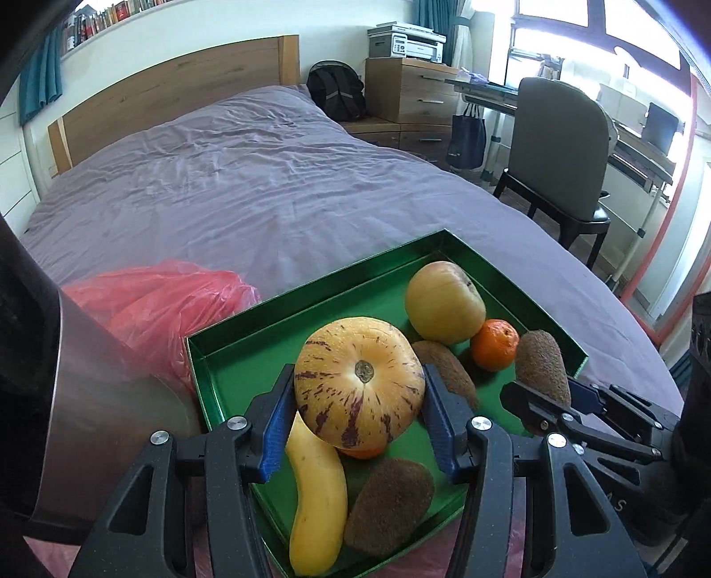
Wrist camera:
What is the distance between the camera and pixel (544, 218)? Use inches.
48.2 inches or so.
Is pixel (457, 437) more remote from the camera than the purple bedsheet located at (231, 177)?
No
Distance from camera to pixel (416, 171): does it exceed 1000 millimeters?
No
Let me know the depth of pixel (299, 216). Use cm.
It's about 36.7 centimeters away.
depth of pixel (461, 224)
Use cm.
Depth: 36.3 centimeters.
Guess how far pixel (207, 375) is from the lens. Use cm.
That's 20.4 centimeters.
